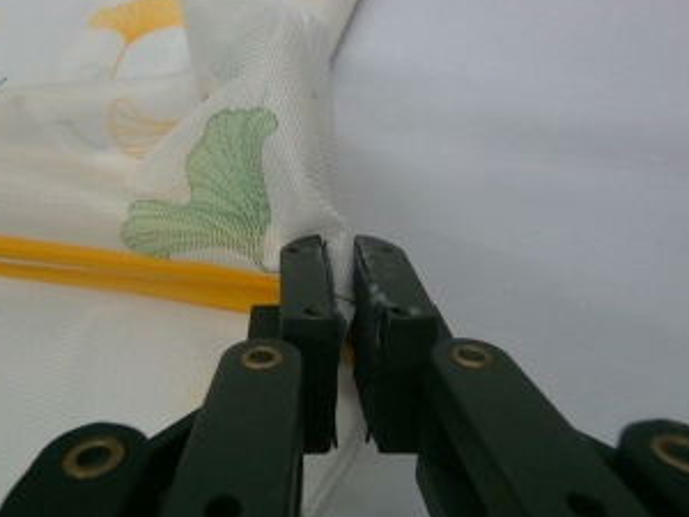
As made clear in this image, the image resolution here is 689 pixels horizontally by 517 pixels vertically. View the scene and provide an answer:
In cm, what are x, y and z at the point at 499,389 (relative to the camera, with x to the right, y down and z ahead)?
(2.0, 1.7, 6.6)

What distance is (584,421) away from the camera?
12.0 centimetres

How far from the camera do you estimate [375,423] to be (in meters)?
0.08

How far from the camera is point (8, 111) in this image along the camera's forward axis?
0.626 feet

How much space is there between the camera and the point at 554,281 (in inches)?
5.32

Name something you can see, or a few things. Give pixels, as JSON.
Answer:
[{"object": "mesh fabric", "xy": [283, 184]}]

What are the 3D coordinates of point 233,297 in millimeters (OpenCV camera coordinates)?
(-33, 11, 144)

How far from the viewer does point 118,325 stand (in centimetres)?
15.7

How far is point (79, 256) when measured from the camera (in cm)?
16.1

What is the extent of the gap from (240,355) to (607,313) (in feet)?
0.33

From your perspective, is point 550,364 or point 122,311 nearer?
point 550,364

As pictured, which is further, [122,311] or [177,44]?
[177,44]

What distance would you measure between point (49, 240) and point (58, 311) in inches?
1.02

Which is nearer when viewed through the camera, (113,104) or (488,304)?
(488,304)

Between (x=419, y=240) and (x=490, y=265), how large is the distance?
0.070 feet

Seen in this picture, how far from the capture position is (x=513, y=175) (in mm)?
152

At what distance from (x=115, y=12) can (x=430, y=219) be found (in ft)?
0.65

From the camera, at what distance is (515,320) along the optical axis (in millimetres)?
133
